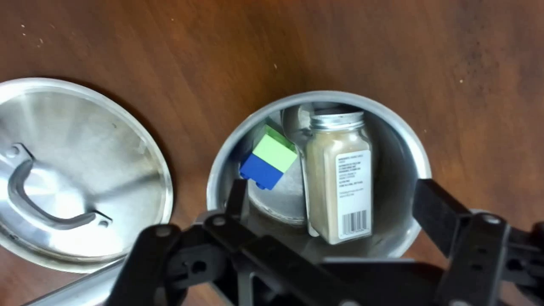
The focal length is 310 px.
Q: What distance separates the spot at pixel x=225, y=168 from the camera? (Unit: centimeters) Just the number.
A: 22.1
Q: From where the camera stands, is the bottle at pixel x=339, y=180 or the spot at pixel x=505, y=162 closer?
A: bottle at pixel x=339, y=180
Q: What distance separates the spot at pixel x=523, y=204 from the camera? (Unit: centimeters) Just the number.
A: 32.0
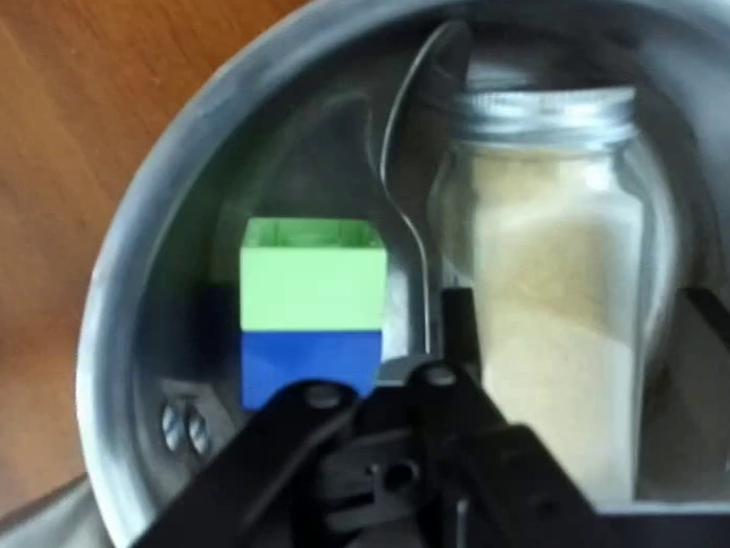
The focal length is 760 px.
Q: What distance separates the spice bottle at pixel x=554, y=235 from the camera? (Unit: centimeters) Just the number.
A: 16.2
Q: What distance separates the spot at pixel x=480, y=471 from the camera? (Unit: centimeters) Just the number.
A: 9.4
